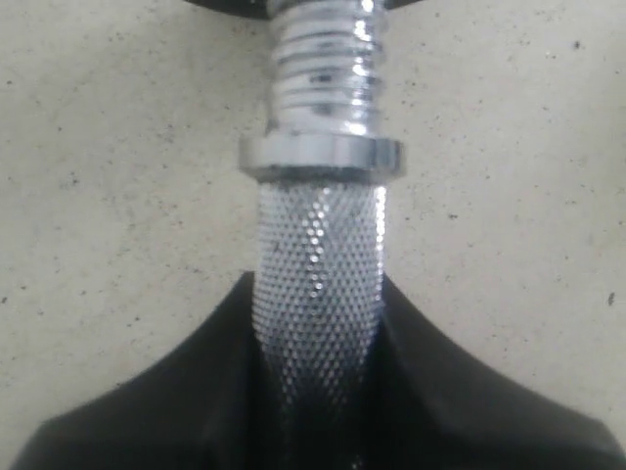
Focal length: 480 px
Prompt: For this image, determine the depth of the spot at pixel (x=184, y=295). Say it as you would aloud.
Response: Fourteen centimetres.

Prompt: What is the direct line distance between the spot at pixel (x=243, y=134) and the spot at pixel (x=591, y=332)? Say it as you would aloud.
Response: Thirteen centimetres.

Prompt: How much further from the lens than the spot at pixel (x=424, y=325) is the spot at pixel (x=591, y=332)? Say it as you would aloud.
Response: Seven centimetres.

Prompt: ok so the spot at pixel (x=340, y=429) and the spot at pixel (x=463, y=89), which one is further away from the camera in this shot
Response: The spot at pixel (x=463, y=89).

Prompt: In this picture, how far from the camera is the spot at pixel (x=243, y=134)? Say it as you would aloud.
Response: Fourteen centimetres.

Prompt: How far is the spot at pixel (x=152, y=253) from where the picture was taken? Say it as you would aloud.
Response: Fourteen centimetres.

